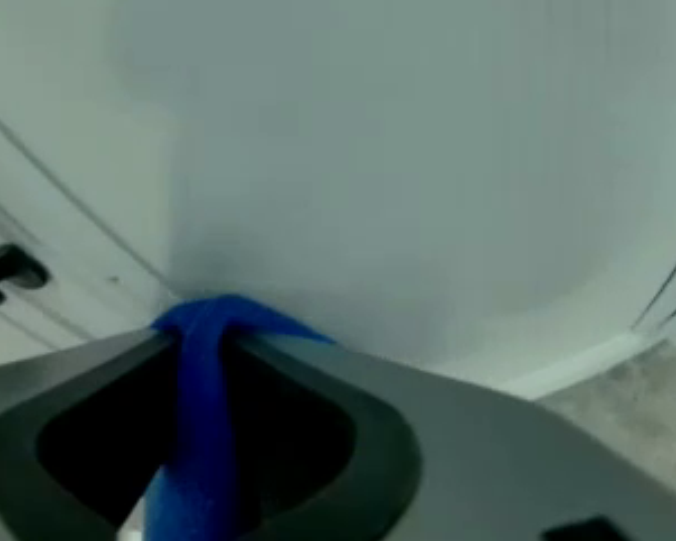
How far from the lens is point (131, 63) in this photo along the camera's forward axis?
0.132 feet

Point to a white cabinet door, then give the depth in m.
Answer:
[340,3], 0.042 m

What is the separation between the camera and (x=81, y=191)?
0.199 feet

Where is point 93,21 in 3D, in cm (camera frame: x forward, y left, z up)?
(3.2, 3.5, 3.7)

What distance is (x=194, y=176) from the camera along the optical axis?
64mm

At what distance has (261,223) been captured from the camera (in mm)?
79

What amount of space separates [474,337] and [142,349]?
140 millimetres

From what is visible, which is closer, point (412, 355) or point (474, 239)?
point (474, 239)

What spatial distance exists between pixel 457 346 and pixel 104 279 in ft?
0.506

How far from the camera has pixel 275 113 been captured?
2.18 inches

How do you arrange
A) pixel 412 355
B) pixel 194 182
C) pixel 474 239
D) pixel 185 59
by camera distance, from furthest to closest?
pixel 412 355 → pixel 474 239 → pixel 194 182 → pixel 185 59

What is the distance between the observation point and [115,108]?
4.6cm

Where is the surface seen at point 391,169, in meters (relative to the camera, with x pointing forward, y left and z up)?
(0.072, -0.012, 0.020)

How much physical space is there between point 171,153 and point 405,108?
4.6cm

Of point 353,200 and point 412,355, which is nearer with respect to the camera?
point 353,200

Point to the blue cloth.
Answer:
(176, 497)

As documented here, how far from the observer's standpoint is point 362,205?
8.0cm

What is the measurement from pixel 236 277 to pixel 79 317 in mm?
72

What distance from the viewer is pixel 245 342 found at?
10.6cm
